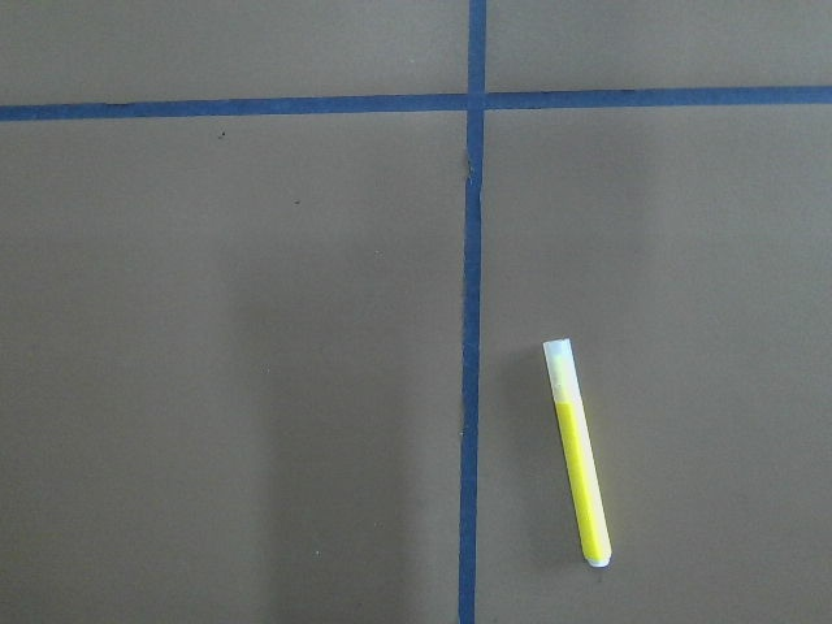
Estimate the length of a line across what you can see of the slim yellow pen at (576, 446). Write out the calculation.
Real size ≈ 13.0 cm
Edges: (556, 341), (600, 565)
Size in the image = √((600 − 556)² + (565 − 341)²) = 228 px
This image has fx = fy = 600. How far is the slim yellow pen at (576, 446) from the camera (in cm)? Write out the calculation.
Depth = focal length × real size / size in the image = 600 × 13.0 / 228 = 34.2 cm
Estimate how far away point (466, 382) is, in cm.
36.3
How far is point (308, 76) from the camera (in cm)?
37.3
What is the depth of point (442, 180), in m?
0.36
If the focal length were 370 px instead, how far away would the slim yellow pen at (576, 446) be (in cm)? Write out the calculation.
Depth = focal length × real size / size in the image = 370 × 13.0 / 228 = 21.1 cm
